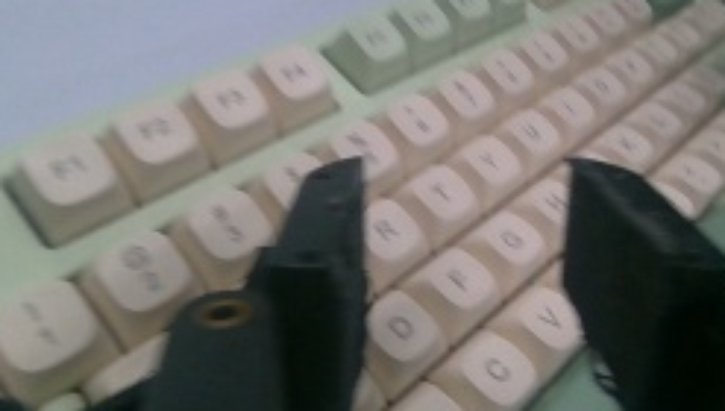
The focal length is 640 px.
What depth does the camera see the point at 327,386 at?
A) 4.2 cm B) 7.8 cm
B
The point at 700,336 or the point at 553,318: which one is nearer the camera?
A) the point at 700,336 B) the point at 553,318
A
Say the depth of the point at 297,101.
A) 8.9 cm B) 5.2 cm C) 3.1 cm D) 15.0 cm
D
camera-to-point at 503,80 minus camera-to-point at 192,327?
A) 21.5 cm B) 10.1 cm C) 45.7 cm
B
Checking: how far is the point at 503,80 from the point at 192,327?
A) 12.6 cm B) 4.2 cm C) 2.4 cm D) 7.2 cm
A
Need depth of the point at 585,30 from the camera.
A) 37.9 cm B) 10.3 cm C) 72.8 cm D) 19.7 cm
D
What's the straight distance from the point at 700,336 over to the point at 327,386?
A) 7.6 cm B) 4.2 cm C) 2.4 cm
B
